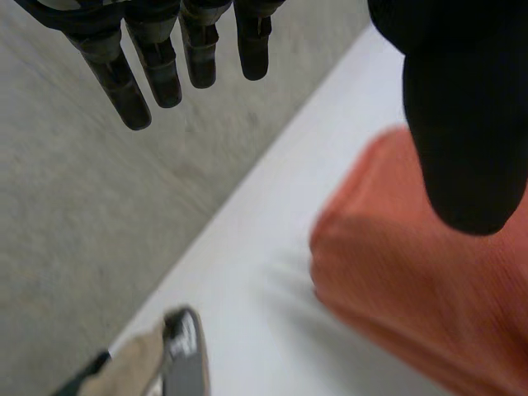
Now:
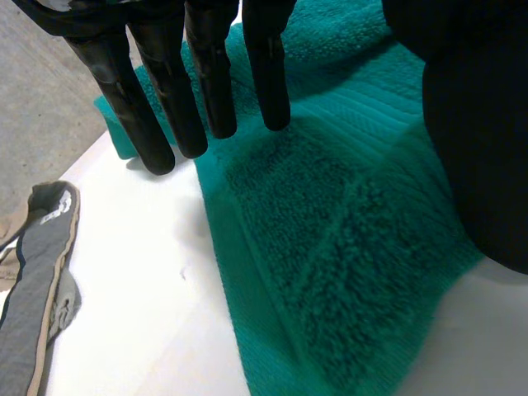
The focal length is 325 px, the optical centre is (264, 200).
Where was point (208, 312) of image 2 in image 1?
out of view
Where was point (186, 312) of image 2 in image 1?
out of view
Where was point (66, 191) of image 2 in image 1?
[188, 317]
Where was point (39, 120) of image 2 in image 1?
[154, 224]
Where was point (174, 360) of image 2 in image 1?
out of view
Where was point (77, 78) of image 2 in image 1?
[183, 184]
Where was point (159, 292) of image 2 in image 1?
out of view
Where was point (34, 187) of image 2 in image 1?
[165, 317]
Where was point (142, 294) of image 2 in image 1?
out of view
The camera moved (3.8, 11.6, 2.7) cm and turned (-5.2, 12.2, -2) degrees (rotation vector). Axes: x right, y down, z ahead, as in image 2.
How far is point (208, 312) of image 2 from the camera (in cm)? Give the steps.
Same point in image 1: out of view, so can't triangulate
Estimated depth ~ 13.1 cm
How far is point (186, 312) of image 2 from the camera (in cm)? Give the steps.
Same point in image 1: out of view, so can't triangulate
Estimated depth ~ 13.8 cm
